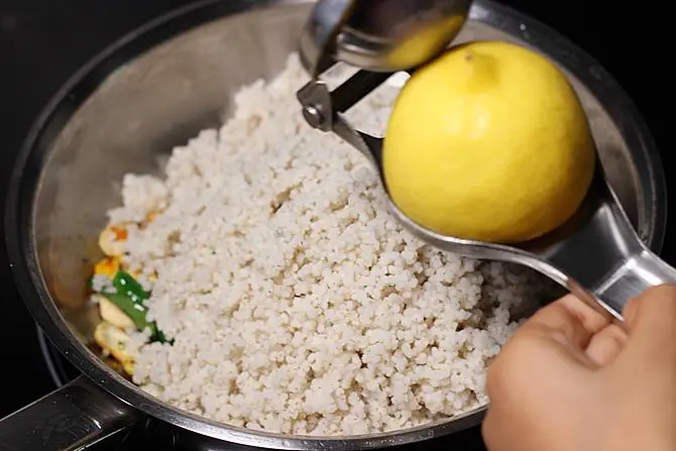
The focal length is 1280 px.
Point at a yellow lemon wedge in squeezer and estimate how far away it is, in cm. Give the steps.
Pixel: (488, 144)
Endpoints: (385, 138), (595, 154)
Size in pixels = √((595 - 385)² + (154 - 138)²) = 211 px
Real size ≈ 6.0 cm
Depth = focal length · real size / size in pixels = 1280 · 6.0 / 211 = 36.4 cm
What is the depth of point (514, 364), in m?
0.341
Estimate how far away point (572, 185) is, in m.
0.372
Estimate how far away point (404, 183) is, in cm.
37.8
